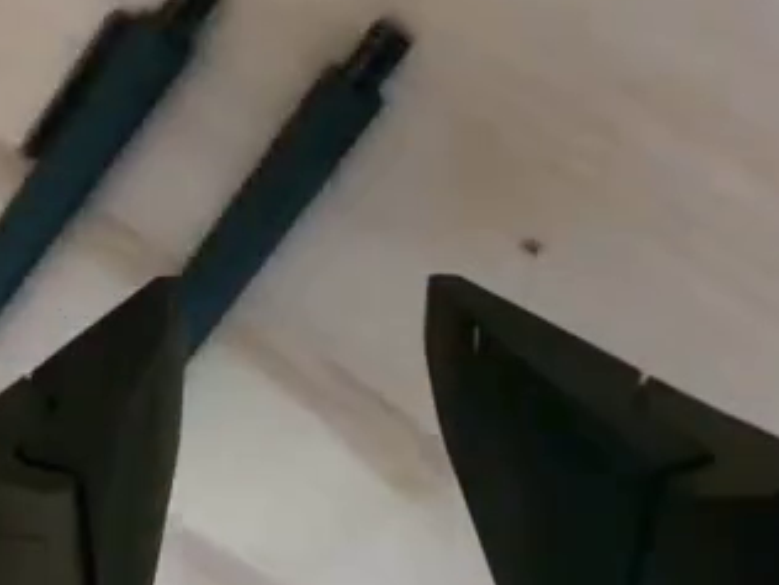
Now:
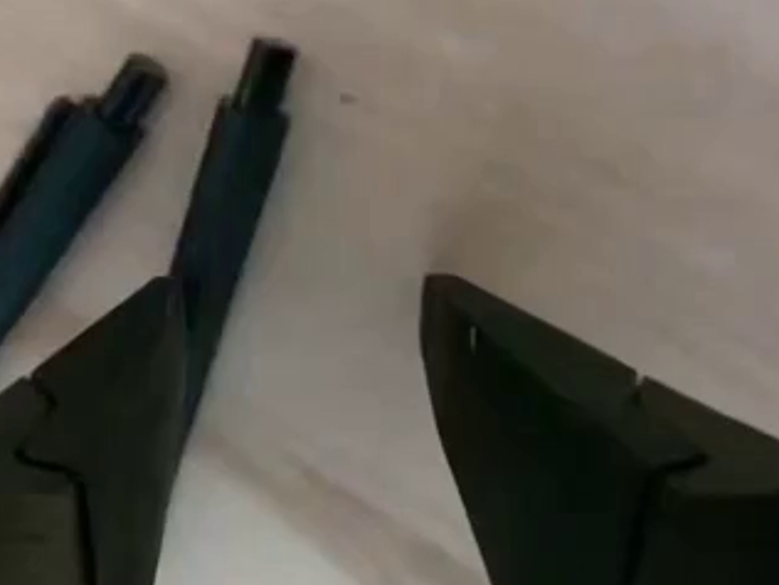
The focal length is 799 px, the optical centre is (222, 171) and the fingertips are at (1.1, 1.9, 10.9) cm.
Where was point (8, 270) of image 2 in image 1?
[59, 178]
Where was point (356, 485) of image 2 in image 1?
[381, 386]
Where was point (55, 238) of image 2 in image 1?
[104, 150]
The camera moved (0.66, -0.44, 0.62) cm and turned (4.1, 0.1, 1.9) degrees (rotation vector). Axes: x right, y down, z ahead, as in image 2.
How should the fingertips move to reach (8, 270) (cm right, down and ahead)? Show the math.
Same point in image 1: (59, 178)
Lens distortion: small
With the camera's turn undone = (59, 178) rotated by (-4.1, -0.1, -1.9) degrees = (58, 241)
Disparity in x = 58 - 8 = 50 px
Pixels from centre = 58 - 222 = -164 px
Depth = (focal length · move right - pixels from centre · move ahead) / disparity = (799 · 0.66 - (-164) · 0.62) / 50 = (527.34 - (-101.68)) / 50 = 629.02 / 50 = 12.6 cm
Right of the camera = (x - centre x) · depth / focal length = (8 - 222) · 12.6 / 799 = -3.4 cm
Down from the camera = (y - centre y) · depth / focal length = (270 - 171) · 12.6 / 799 = 1.6 cm
Offset = (right, down, depth) - fingertips = (-3.4, 1.6, 12.6) - (1.1, 1.9, 10.9) = (-4.5, -0.3, 1.7) cm
If I closed now, would that point be between the fingertips? no
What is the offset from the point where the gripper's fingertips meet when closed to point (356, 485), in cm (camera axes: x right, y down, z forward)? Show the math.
Same point in image 1: (381, 386)
Lens distortion: small
With the camera's turn undone = (381, 386) rotated by (-4.1, -0.1, -1.9) degrees = (391, 443)
Disparity in y = 443 - 485 = -42 px
Pixels from centre = 443 - 171 = 272 px
Depth = (focal length · move down - pixels from centre · move ahead) / disparity = (799 · (-0.44) - 272 · 0.62) / (-42) = (-351.56 - 168.64) / (-42) = -520.2 / (-42) = 12.4 cm
Right of the camera = (x - centre x) · depth / focal length = (356 - 222) · 12.4 / 799 = 2.1 cm
Down from the camera = (y - centre y) · depth / focal length = (485 - 171) · 12.4 / 799 = 4.9 cm
Offset = (right, down, depth) - fingertips = (2.1, 4.9, 12.4) - (1.1, 1.9, 10.9) = (1.0, 3.0, 1.5) cm
If I closed now, would that point be between the fingertips? no
